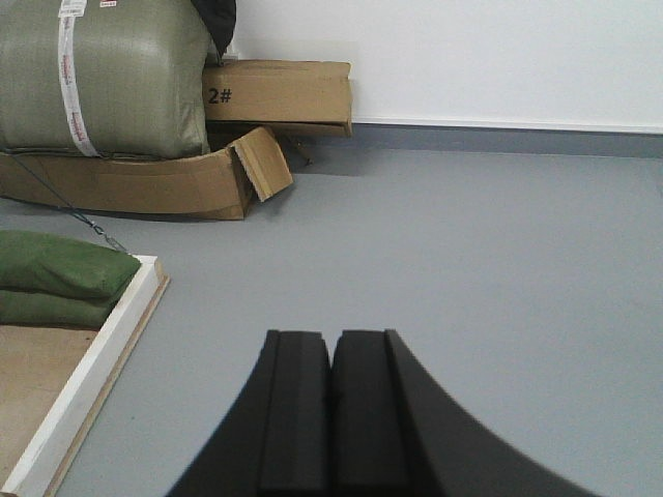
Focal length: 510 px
> distance from camera to point (160, 342)? I need it in meters. Digits only.
1.3
> Please report the distance between the lens and point (550, 265). I need it in meters. Digits only.
1.5
> Estimate depth: point (639, 82). I need it in meters. Digits only.
1.9
